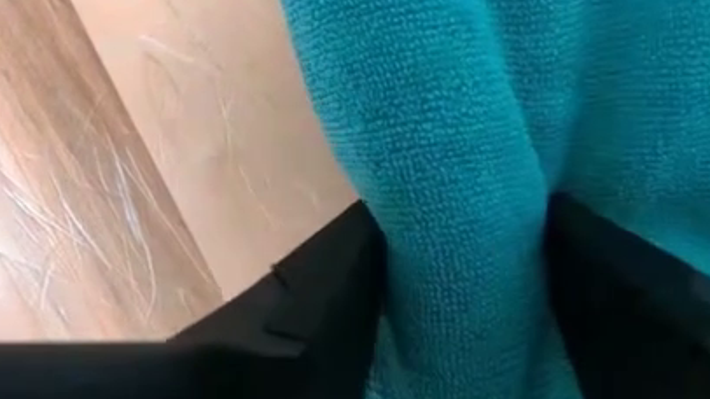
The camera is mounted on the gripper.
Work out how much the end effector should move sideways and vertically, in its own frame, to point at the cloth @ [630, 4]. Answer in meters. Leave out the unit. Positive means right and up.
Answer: 0.027, 0.041
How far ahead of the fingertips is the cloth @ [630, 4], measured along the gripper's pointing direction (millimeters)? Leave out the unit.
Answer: 6
